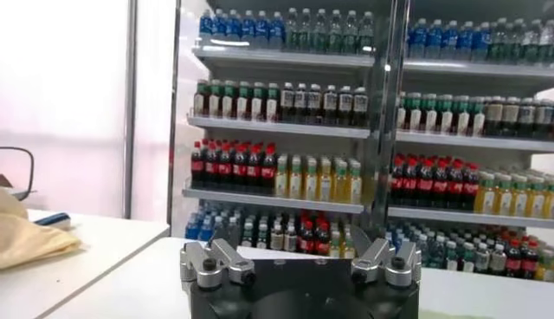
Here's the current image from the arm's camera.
Prompt: Tell me how far into the scene the surface at column 204, row 117 sits, measured from the camera. In m, please. Roughly is fine.
Response: About 1.4 metres from the camera.

Prompt: Tell me how far into the scene the surface at column 293, row 106 sits, measured from the camera. In m, please. Roughly is fine.
Response: About 1.4 metres from the camera.

Prompt: Tell me how far into the scene the surface at column 431, row 74 sits, measured from the camera. In m, please. Roughly is fine.
Response: About 1.4 metres from the camera.

Prompt: Tell me how far into the scene the surface at column 490, row 46 sits, measured from the camera. In m, please. Roughly is fine.
Response: About 1.4 metres from the camera.

Prompt: Tell me how far into the scene the surface at column 418, row 166 sits, measured from the camera. In m, please. Roughly is fine.
Response: About 1.4 metres from the camera.

Prompt: Tell me how far into the scene the surface at column 518, row 262 sits, measured from the camera. In m, please. Roughly is fine.
Response: About 1.3 metres from the camera.

Prompt: Is the camera more than 0.8 metres away from the surface at column 401, row 107? (Y/N)
Response: Y.

Prompt: Estimate, in the real 3D scene, the distance from the surface at column 204, row 117 to the surface at column 401, row 107. In m, please. Roughly is fine.
Response: approx 1.0 metres

